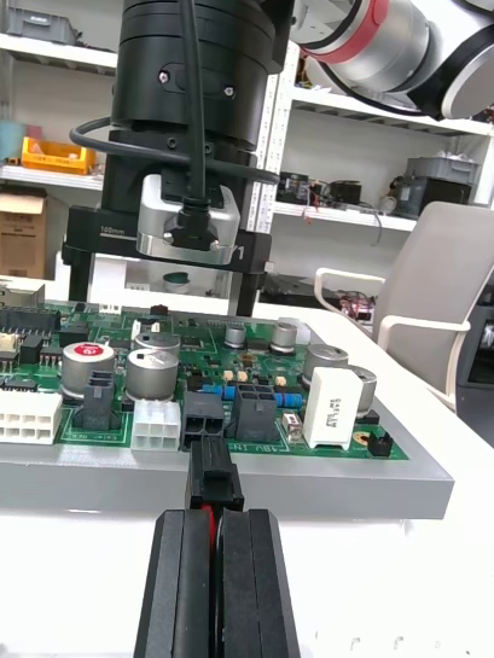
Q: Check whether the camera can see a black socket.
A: Yes
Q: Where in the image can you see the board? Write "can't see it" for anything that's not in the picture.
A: <52, 325>
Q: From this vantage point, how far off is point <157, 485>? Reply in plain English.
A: By my estimate, point <157, 485> is 136 millimetres from the camera.
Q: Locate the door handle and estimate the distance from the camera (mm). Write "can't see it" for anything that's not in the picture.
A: can't see it
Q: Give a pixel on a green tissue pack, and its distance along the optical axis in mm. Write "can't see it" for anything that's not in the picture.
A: can't see it
